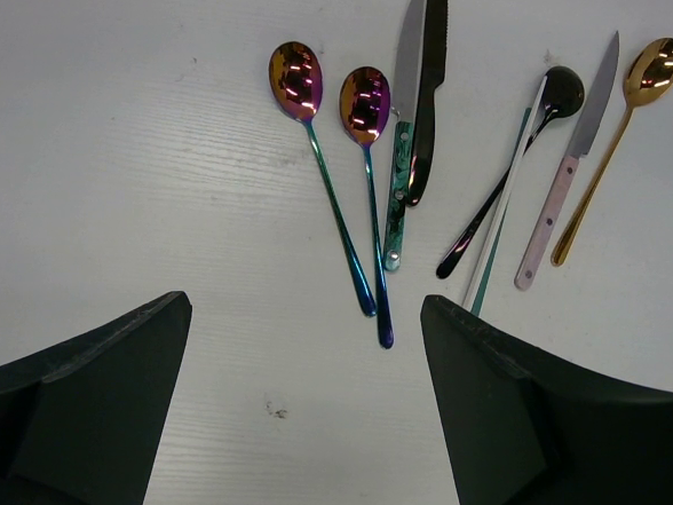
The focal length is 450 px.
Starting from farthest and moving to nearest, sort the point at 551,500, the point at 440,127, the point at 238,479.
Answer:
the point at 440,127 → the point at 238,479 → the point at 551,500

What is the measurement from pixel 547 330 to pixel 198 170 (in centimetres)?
29.5

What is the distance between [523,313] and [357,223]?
14.9cm

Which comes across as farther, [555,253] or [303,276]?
[555,253]

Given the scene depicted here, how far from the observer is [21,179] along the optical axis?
0.992 ft

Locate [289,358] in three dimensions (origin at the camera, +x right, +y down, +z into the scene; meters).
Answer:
(-0.035, 0.077, 0.324)

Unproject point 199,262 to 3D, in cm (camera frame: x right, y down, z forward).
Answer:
(-9.8, 0.7, 31.8)

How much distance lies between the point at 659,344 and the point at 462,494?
0.351m

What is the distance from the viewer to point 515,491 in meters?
0.081

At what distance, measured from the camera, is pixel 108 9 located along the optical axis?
1.042 feet

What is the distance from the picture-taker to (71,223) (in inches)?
12.04

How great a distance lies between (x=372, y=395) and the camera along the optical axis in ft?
1.090

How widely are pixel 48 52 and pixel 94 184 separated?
0.333ft

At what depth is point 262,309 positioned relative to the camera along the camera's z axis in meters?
0.323

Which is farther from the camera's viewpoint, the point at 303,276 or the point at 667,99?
the point at 667,99

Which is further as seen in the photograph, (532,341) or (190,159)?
(532,341)

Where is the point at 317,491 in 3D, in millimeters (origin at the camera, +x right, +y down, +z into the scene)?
(-14, 173, 322)

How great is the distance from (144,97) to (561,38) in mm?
337

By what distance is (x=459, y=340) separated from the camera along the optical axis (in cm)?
11.2

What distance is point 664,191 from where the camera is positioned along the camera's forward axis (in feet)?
1.247

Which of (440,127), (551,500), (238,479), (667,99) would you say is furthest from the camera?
(667,99)

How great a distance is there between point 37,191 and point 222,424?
209mm

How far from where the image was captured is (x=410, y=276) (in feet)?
1.122
